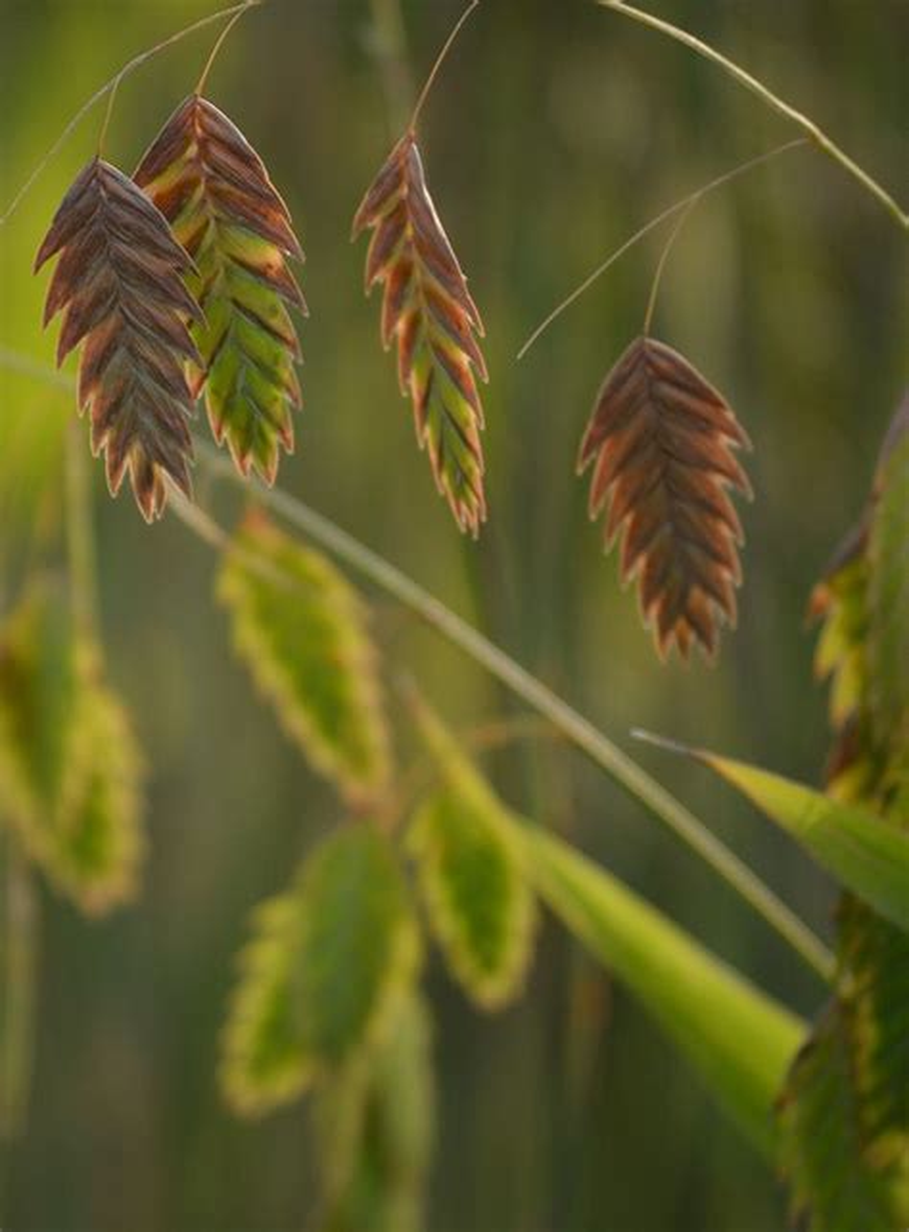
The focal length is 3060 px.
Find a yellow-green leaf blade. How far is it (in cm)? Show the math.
Location: (674, 985)
Opposite edges: (524, 831), (777, 1089)
Size in the image = sqrt((777 - 524)**2 + (1089 - 831)**2) = 361 px
True size ~ 3.3 cm
Depth = focal length * true size / size in the image = 3060 * 3.3 / 361 = 28.0 cm
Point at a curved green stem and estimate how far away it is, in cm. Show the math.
Location: (543, 709)
Opposite edges: (198, 450), (831, 956)
Size in the image = sqrt((831 - 198)**2 + (956 - 450)**2) = 810 px
True size ~ 6.7 cm
Depth = focal length * true size / size in the image = 3060 * 6.7 / 810 = 25.3 cm
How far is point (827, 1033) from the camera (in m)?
0.237
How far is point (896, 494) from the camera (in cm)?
22.3
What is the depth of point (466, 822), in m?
0.274
